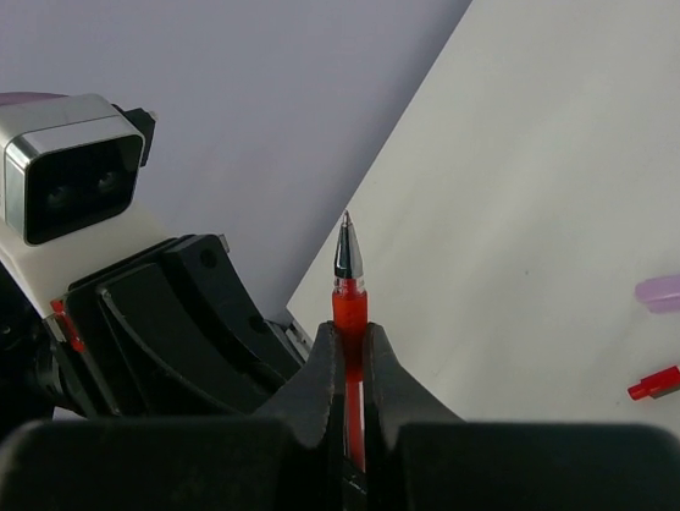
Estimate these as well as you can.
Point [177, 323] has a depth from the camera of 0.173m.
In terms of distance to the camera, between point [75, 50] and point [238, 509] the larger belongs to point [75, 50].
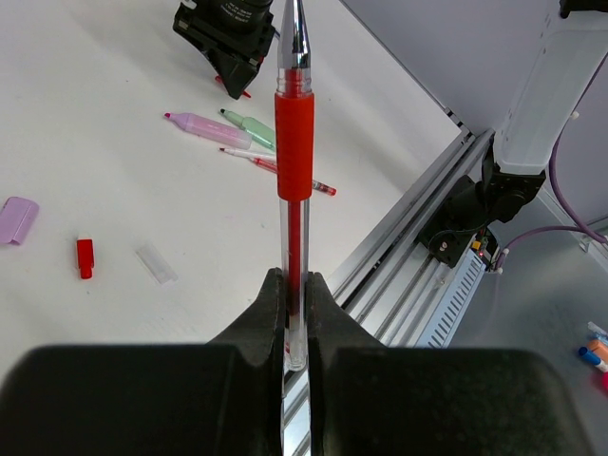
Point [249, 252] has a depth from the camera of 0.403m.
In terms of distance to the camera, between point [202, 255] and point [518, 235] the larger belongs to point [518, 235].
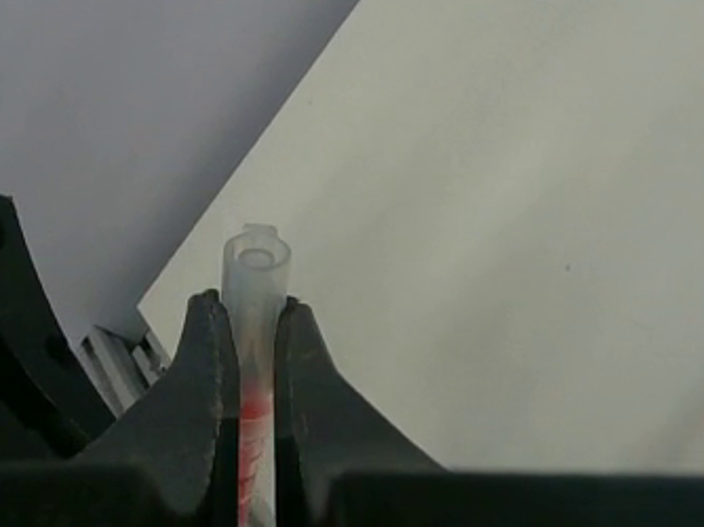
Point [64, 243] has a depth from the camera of 0.636m.
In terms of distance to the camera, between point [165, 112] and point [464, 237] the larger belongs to point [165, 112].
